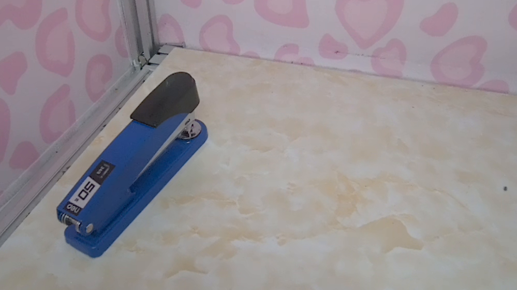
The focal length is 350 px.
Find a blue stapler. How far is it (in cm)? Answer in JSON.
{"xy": [163, 135], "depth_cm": 27.5}
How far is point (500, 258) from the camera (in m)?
0.237
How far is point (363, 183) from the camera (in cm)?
28.8
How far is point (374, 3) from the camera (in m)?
0.405
